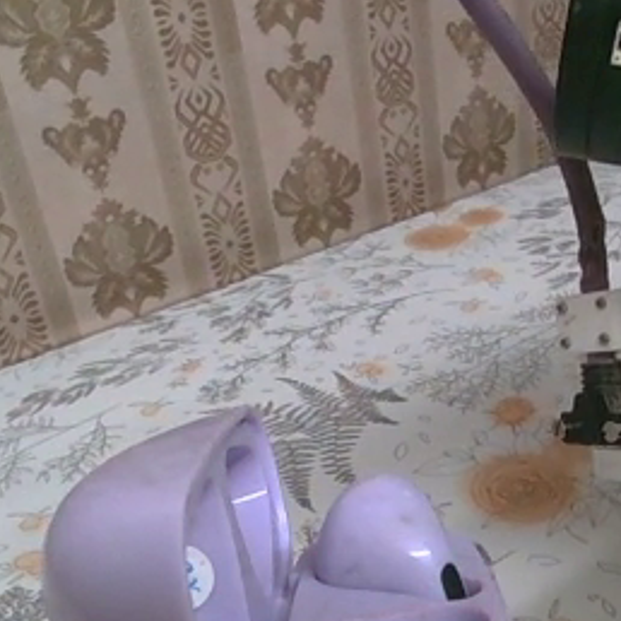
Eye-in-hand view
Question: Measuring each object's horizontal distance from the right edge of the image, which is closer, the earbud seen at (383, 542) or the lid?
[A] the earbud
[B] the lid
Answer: A

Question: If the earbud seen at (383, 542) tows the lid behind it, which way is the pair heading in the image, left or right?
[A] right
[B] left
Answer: A

